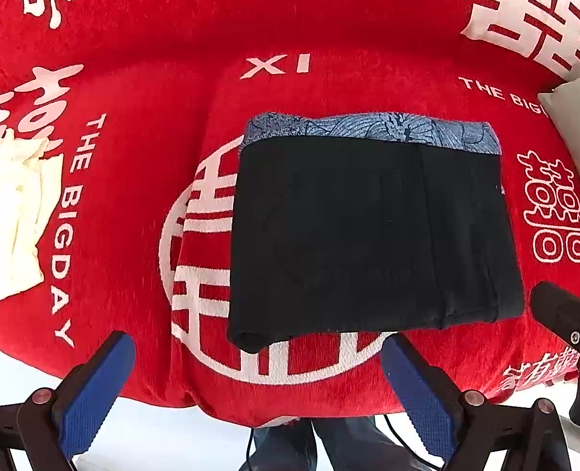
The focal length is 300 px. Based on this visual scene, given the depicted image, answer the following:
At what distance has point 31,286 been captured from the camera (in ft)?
0.940

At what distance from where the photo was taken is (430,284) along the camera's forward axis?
20.8 centimetres

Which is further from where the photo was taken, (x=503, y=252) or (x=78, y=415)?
(x=503, y=252)

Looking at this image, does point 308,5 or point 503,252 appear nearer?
point 503,252

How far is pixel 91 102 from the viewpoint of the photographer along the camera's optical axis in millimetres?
381

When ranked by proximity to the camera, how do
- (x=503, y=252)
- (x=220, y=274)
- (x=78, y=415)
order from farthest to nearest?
(x=220, y=274) > (x=503, y=252) > (x=78, y=415)

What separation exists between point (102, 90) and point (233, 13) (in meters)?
0.258

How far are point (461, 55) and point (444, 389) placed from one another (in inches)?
19.21

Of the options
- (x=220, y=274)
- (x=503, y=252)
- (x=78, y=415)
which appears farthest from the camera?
(x=220, y=274)

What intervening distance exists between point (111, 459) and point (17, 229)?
3.201 feet

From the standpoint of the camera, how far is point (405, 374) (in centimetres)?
9.0

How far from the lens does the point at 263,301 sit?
0.745 ft

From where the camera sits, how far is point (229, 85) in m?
0.404

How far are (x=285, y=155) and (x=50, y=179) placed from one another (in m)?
0.355

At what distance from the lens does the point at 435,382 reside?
76mm

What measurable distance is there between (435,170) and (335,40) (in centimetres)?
28.0

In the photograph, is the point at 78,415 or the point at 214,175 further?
the point at 214,175

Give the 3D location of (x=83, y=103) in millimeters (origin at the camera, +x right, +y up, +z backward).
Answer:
(-348, 238, -382)

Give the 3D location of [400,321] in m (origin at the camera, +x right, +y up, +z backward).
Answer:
(0.084, -0.063, -0.204)

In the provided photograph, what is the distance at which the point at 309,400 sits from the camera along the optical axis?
0.965 feet

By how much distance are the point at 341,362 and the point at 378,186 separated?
0.179 meters

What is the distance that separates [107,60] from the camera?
383 millimetres

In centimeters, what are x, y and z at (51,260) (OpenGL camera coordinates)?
(-31.5, -3.1, -29.7)
